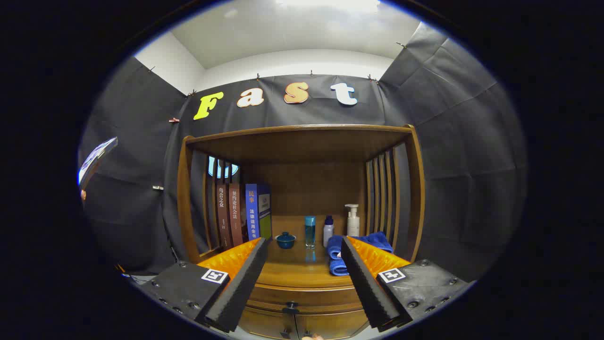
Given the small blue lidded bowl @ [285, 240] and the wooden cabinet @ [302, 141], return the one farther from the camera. small blue lidded bowl
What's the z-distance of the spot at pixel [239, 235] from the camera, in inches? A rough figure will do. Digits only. 17
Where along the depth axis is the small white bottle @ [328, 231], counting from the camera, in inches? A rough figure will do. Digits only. 20
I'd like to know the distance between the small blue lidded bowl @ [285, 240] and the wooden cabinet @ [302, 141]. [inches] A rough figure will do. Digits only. 14
